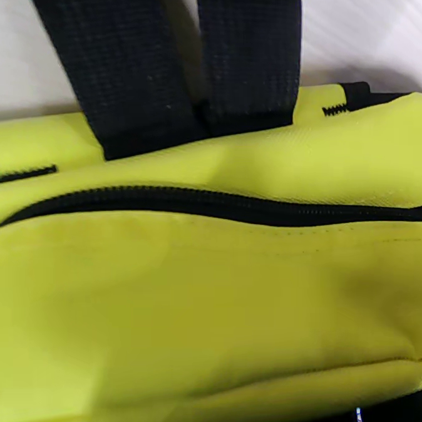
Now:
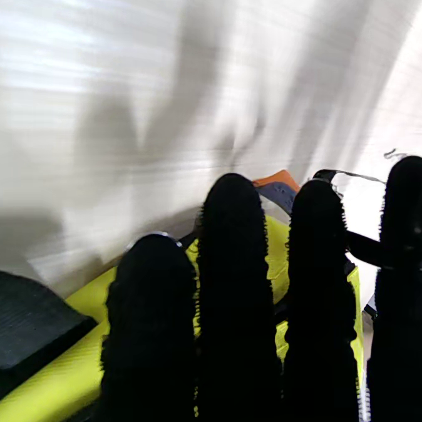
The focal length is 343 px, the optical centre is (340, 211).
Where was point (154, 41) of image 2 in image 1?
out of view
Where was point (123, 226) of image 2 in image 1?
[336, 38]
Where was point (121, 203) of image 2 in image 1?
[352, 6]
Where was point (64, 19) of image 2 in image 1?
out of view
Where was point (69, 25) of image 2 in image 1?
out of view
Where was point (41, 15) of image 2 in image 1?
out of view
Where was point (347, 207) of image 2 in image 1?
out of view
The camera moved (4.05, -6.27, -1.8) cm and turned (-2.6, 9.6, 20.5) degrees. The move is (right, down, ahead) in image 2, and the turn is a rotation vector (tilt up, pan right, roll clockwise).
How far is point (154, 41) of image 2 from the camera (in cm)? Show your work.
Same point in image 1: out of view, so can't triangulate
Depth ≈ 10.1 cm
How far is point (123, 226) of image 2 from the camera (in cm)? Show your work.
Same point in image 1: (336, 38)
Lens distortion: small
Corrected for the turn = (336, 38) rotated by (2.6, -9.6, -20.5) degrees = (211, 36)
Disparity in y = 36 − 226 = -190 px
Pixels from centre = 36 − 211 = -175 px
Depth = (focal length × move down − pixels from centre × move ahead) ÷ disparity = (343 × (-6.27) − (-175) × (-1.8)) ÷ (-190) = (-2150.61 − 315) ÷ (-190) = -2465.61 ÷ (-190) = 13.0 cm
